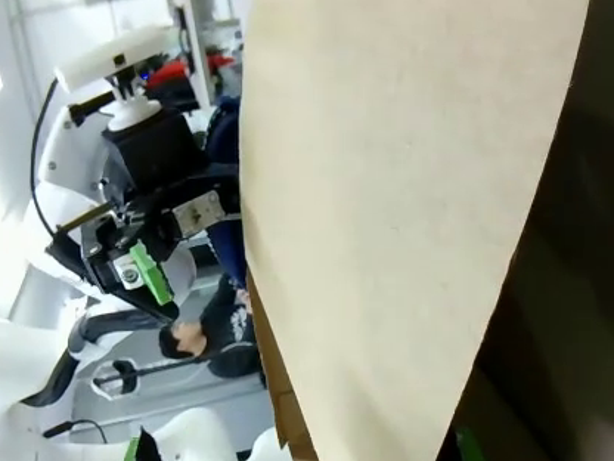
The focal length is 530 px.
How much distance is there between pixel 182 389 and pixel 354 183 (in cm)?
406.1

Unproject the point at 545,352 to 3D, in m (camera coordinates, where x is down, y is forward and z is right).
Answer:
(0.044, 0.184, 0.089)

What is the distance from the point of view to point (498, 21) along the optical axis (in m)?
0.084

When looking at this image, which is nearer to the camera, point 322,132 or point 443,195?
point 443,195

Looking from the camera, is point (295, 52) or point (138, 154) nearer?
point (295, 52)

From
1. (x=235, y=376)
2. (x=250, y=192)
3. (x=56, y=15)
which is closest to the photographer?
(x=250, y=192)

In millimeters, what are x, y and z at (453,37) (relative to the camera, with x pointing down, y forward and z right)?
(-37, 97, 28)

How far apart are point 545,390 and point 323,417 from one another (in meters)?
0.086

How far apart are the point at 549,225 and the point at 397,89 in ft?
0.277

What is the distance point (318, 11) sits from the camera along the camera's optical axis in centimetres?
16.5

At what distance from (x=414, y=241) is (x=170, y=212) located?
231 millimetres

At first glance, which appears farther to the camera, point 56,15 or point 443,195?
point 56,15

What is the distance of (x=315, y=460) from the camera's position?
398mm

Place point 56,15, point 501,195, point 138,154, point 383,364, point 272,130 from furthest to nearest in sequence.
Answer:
point 56,15 → point 138,154 → point 272,130 → point 383,364 → point 501,195

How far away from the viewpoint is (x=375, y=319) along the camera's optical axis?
0.137 m

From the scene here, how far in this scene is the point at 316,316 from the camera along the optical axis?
18.7 centimetres

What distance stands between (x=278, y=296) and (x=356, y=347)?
3.72 inches

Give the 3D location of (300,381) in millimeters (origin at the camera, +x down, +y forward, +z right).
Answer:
(62, 215, -3)

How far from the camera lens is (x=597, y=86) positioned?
0.132m

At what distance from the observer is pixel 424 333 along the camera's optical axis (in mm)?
111

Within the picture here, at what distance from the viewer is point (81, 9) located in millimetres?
4857

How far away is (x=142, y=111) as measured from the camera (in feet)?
1.154

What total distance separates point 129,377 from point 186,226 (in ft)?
7.104
